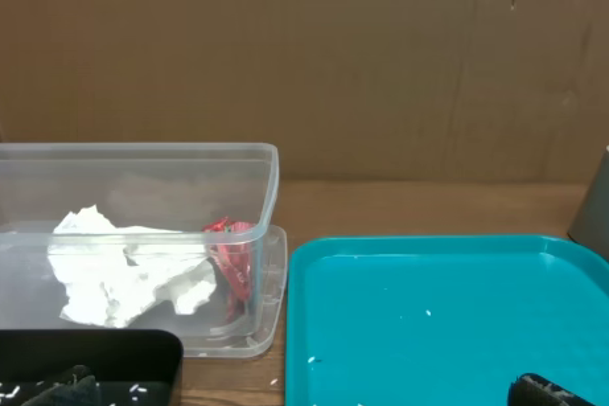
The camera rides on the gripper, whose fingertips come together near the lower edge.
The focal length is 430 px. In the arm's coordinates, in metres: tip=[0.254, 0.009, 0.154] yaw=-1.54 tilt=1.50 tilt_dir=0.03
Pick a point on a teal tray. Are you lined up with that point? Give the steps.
Teal tray: pixel (429, 316)
Where the gripper would land if lowered vertically: below the image
Offset right in the image ~ 0.107 m
Offset up in the image ~ 0.213 m
Image right, in the arm's axes = (cos(yaw), sin(yaw)) = (cos(-1.54), sin(-1.54)) = (0.031, -1.000)
Image up, in the arm's axes = (-sin(yaw), cos(yaw)) = (1.000, 0.031)
Move = offset right * image right + offset up * image up = 0.107 * (0.031, -1.000) + 0.213 * (1.000, 0.031) = (0.216, -0.100) m
New position = tip + move = (0.254, 0.009) + (0.216, -0.100) = (0.470, -0.091) m
Distance to move = sqrt(0.216**2 + (-0.100)**2) = 0.238 m
Lined up (within 0.02 m)? 0.238 >= 0.02, so no
